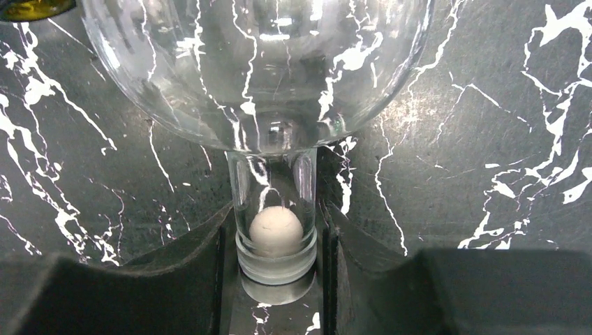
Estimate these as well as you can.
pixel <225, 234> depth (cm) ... 11
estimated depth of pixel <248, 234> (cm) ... 12
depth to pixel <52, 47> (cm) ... 15
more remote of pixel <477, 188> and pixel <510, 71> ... pixel <477, 188>
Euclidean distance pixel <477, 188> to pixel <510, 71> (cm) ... 6
